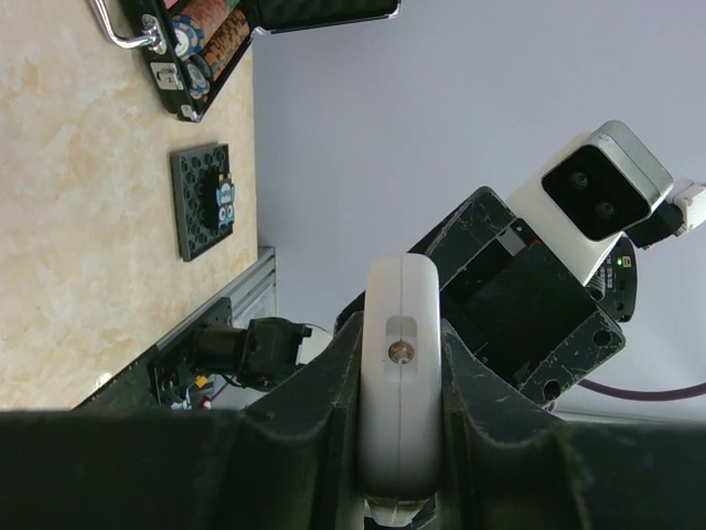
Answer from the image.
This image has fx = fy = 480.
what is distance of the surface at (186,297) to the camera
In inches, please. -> Around 24.6 in.
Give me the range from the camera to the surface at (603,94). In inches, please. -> It's roughly 28.9 in from the lens.
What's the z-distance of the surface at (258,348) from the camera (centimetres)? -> Approximately 59.4 cm.
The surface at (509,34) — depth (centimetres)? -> The surface at (509,34) sits about 73.2 cm away.
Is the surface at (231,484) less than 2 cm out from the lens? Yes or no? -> No
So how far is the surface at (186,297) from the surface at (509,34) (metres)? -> Approximately 0.621 m.
